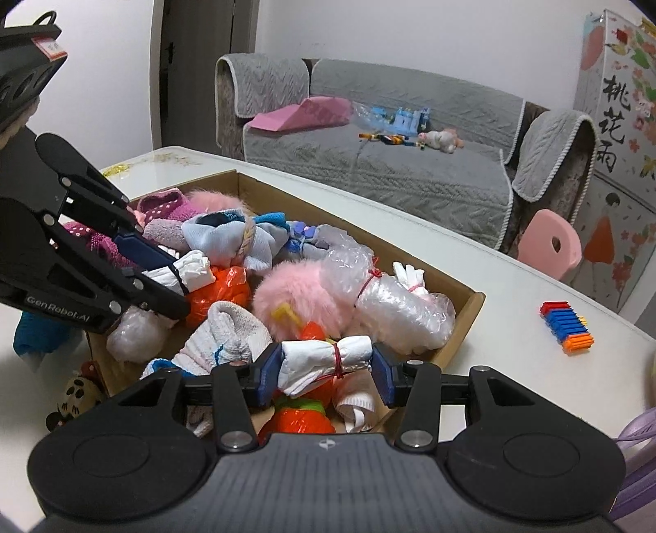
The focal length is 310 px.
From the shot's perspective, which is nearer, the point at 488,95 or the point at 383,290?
the point at 383,290

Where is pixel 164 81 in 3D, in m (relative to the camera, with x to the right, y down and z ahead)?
(-1.331, -1.621, 1.847)

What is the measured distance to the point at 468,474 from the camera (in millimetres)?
43

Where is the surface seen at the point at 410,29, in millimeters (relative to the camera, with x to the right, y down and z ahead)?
(439, -1320, 1160)

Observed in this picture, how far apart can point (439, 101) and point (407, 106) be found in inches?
6.58

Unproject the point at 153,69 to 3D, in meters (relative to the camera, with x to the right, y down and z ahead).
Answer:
(-0.909, -1.100, 1.114)

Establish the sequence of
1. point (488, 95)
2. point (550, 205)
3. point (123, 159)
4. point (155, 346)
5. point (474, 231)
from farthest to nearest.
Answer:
point (123, 159), point (488, 95), point (474, 231), point (550, 205), point (155, 346)

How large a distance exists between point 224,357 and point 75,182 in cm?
14.4

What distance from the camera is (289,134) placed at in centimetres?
115.5

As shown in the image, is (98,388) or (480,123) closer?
(98,388)

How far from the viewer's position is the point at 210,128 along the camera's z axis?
197.3cm

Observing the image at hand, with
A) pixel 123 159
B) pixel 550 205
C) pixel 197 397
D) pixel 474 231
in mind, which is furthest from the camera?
pixel 123 159

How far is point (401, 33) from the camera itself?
3.924ft

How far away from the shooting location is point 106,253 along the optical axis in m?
0.190

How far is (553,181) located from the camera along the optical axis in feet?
2.328

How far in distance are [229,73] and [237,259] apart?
1.335 m

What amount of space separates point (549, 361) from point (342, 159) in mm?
992

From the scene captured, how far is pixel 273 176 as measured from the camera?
1.587 ft

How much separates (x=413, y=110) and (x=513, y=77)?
1.893ft

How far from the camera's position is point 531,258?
628 mm

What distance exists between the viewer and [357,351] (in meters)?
0.132

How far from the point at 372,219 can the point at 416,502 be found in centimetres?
37.2

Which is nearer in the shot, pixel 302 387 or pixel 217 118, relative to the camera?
pixel 302 387
